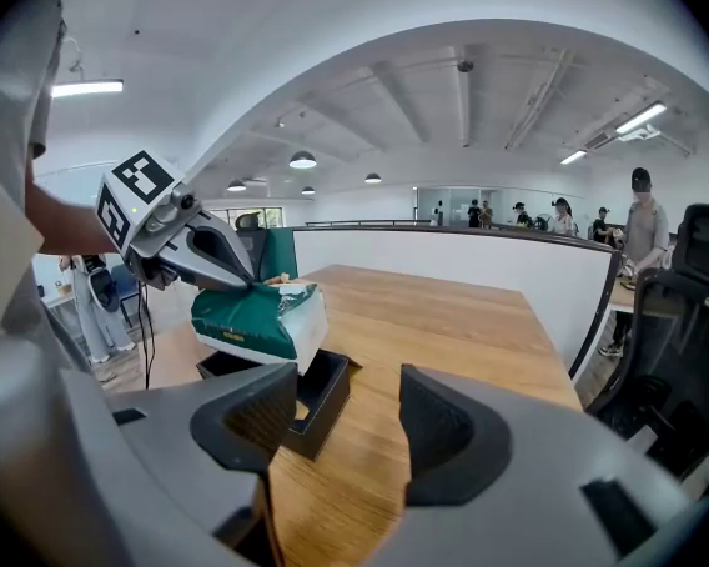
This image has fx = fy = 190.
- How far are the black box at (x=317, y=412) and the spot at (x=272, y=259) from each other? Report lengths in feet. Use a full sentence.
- The black box at (x=317, y=412) and the spot at (x=272, y=259) sit about 5.1 feet from each other.
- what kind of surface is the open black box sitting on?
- a wooden table
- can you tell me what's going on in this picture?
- a gripper with black and white markers on it is holding a green and white pack over a black box, while another gripper's jaws are open in the foreground and people stand around in the background of a bright room.
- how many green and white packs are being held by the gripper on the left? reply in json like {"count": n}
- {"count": 1}
